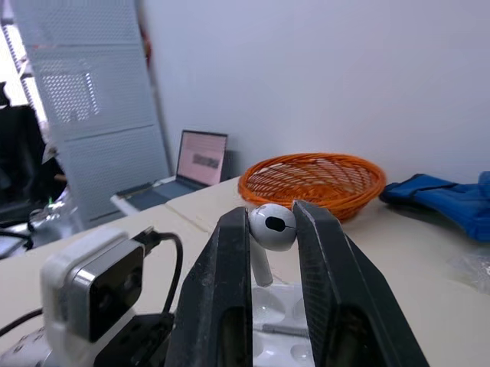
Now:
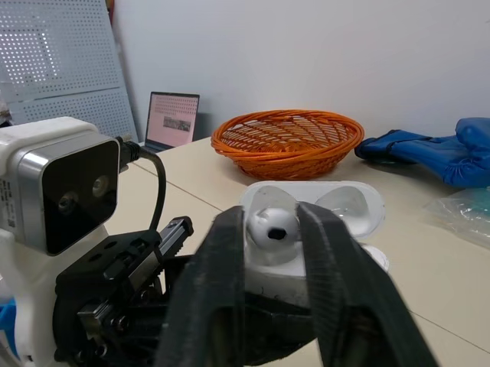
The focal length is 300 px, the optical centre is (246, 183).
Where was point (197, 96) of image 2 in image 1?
[226, 136]
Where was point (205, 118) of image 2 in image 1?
[233, 155]
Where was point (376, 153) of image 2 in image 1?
[399, 199]
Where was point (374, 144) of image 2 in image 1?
[397, 190]
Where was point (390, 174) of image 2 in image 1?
[415, 221]
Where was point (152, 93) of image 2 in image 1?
[183, 131]
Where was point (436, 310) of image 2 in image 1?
out of view
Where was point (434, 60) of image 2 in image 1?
[455, 109]
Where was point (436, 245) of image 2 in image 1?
[459, 305]
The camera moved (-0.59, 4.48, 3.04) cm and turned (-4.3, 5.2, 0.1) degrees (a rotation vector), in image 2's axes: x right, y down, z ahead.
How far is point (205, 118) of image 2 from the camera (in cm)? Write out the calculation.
Same point in image 1: (233, 155)
Lens distortion: small
With the camera's turn undone = (233, 155) rotated by (4.3, -5.2, -0.1) degrees = (205, 132)
Disparity in y = 132 − 118 = 14 px
Pixels from centre = 132 − 183 = -51 px
Depth = (focal length × move down − pixels from centre × move ahead) / disparity = (300 × 4.48 − (-51) × 3.04) / 14 = (1344 − (-155.04)) / 14 = 1499.04 / 14 = 107.1 cm
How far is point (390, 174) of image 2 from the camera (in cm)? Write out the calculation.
Same point in image 1: (415, 221)
Lens distortion: small
With the camera's turn undone = (415, 221) rotated by (4.3, -5.2, -0.1) degrees = (380, 197)
Disparity in y = 197 − 174 = 23 px
Pixels from centre = 197 − 183 = 14 px
Depth = (focal length × move down − pixels from centre × move ahead) / disparity = (300 × 4.48 − 14 × 3.04) / 23 = (1344 − 42.56) / 23 = 1301.44 / 23 = 56.6 cm
